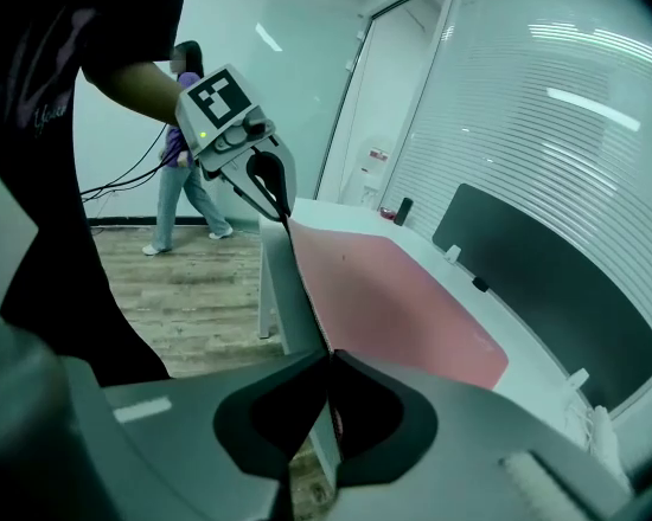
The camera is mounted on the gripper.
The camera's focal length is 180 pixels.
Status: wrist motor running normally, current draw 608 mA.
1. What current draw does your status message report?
The reported current draw is 608 mA.
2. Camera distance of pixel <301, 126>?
1327mm.
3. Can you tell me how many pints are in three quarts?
Six pints
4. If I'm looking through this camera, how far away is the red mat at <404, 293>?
305mm.
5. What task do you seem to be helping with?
Handling a pink mat on a table
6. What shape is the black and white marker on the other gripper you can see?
Square
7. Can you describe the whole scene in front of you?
I'm in a bright room with glass walls and a wood-look floor, next to a white table with a large flat sheet on it. Someone in dark clothes is holding a gripper marked with a black and white pattern, and another person is walking in the background. A dark panel stands along the far side of the table.
